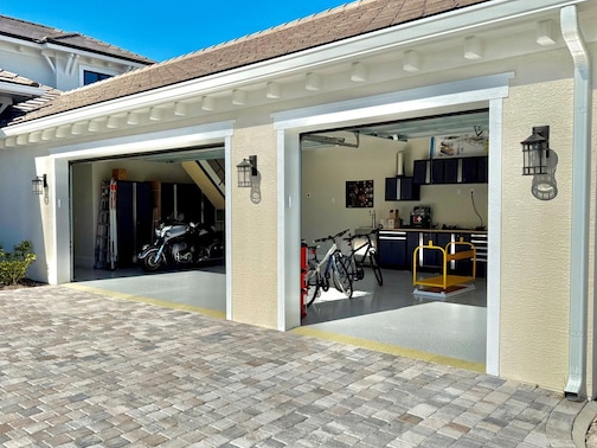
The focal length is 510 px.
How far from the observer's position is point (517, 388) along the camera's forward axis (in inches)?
168

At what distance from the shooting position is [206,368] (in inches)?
186

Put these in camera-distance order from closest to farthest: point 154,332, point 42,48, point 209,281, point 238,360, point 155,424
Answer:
point 155,424
point 238,360
point 154,332
point 209,281
point 42,48

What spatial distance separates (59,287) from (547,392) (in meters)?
8.18

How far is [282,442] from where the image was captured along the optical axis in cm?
325

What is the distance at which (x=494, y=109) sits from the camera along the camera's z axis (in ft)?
14.8

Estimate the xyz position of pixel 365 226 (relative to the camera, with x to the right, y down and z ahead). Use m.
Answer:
(1.69, 0.08, 13.13)

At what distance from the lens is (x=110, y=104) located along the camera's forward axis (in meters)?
7.24

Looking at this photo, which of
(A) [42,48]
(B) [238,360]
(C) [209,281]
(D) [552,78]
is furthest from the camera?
(A) [42,48]

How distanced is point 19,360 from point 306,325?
327cm

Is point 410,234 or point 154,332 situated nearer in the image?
point 154,332

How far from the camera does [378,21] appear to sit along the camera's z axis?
16.2 feet

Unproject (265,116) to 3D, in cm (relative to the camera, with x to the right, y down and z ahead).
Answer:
(-40, -130, 617)

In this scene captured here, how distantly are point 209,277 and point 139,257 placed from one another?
2.05m

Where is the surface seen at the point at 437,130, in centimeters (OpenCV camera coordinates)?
(237, -159, 888)

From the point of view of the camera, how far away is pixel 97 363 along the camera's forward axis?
4.80 m

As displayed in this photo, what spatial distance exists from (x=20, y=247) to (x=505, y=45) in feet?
29.7

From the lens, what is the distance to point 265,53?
230 inches

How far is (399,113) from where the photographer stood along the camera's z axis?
513 cm

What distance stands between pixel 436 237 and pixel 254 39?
20.5 feet

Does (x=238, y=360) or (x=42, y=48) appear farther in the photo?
(x=42, y=48)

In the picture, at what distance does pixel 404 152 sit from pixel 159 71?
21.3 feet

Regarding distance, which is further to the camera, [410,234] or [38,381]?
[410,234]
